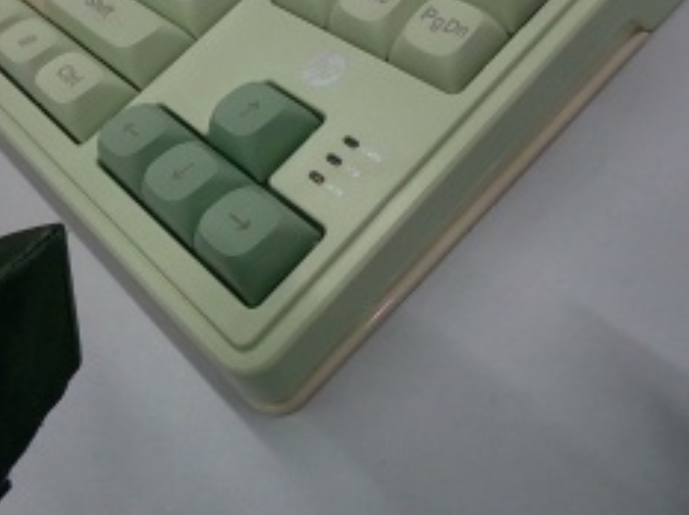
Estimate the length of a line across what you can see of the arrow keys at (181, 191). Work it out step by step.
Physical size ~ 1.6 cm
Endpoints: (158, 217), (215, 157)
Apparent size = sqrt((215 - 158)**2 + (217 - 157)**2) = 83 px
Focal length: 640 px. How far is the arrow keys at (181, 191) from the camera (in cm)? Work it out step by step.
Depth = focal length * physical size / apparent size = 640 * 1.6 / 83 = 12.3 cm
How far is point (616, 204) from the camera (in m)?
0.13
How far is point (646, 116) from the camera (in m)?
0.14
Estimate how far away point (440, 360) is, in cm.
12.2
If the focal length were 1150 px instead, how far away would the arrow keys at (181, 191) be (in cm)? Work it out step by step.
Depth = focal length * physical size / apparent size = 1150 * 1.6 / 83 = 22.2 cm
